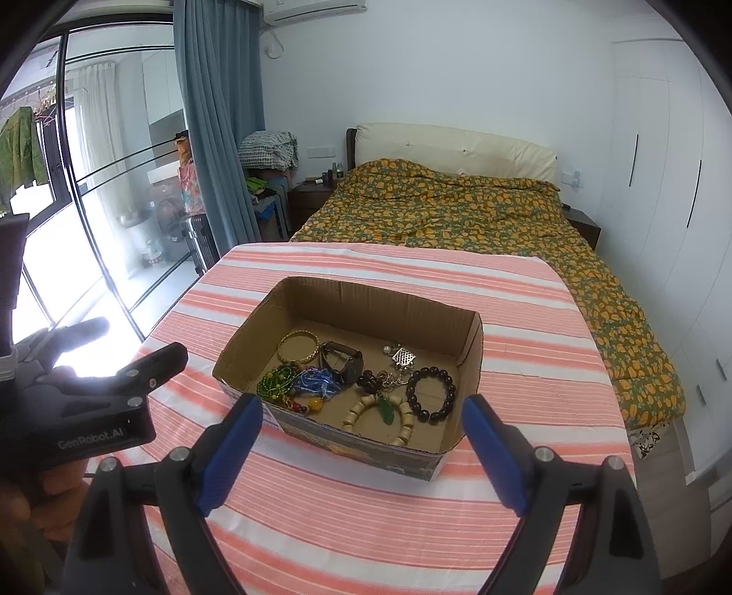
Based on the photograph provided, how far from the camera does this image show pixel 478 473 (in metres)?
0.27

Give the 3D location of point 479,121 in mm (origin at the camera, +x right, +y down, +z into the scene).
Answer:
(947, -1559, 1707)

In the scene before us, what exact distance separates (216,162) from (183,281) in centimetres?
97.0

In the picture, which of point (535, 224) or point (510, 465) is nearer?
point (510, 465)

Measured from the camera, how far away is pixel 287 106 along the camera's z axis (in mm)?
1933

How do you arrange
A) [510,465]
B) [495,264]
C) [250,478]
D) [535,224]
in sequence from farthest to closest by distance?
[535,224] > [495,264] > [250,478] > [510,465]

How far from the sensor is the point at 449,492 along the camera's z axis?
258mm

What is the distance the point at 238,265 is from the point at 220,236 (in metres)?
1.28

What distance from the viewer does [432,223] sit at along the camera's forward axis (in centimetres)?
151.4

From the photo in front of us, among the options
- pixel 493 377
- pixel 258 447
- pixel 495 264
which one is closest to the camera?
pixel 258 447

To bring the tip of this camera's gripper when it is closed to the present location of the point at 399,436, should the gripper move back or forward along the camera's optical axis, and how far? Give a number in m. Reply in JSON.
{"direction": "forward", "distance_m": 0.176}

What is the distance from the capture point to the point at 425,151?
184.9 cm

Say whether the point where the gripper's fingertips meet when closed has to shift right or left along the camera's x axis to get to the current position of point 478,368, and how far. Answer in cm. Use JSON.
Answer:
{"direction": "right", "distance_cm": 12.5}

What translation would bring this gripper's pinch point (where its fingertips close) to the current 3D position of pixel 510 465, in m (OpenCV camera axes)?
(0.048, 0.012, -0.056)

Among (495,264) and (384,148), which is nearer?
(495,264)

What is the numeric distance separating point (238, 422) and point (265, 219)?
7.303 feet

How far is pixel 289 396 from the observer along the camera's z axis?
36.2 centimetres

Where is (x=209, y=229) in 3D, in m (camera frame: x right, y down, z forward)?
(-1.023, -0.588, 1.638)

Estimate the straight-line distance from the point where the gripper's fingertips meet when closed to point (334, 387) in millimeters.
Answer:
247

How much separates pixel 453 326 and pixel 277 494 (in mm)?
312

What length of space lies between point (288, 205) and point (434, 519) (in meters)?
2.50

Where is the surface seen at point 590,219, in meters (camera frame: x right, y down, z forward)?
(2.085, -0.881, 1.795)

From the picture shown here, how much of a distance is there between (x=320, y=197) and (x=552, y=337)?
219.2cm

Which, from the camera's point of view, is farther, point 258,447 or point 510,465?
point 258,447

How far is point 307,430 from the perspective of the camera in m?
0.28

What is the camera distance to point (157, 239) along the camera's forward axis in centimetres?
225.2

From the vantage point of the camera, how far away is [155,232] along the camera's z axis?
2.21 meters
